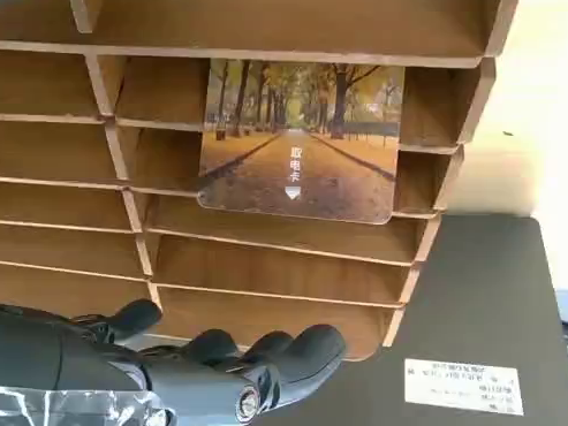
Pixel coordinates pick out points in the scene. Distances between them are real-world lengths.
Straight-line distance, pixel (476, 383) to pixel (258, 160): 250 mm.
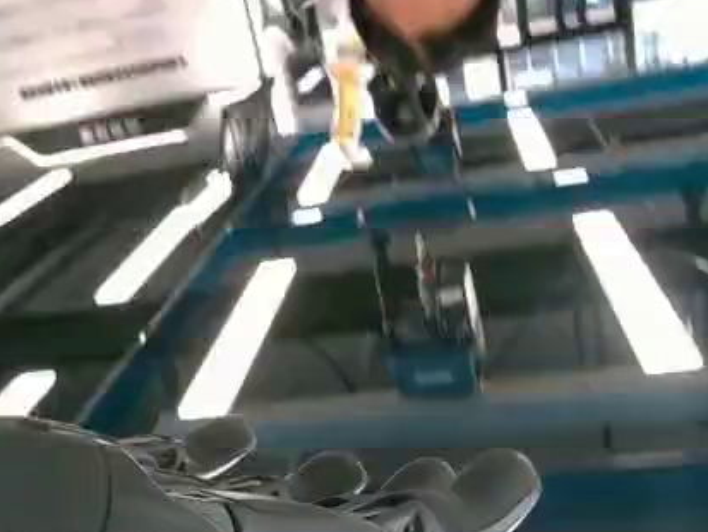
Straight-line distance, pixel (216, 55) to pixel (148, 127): 650 mm.
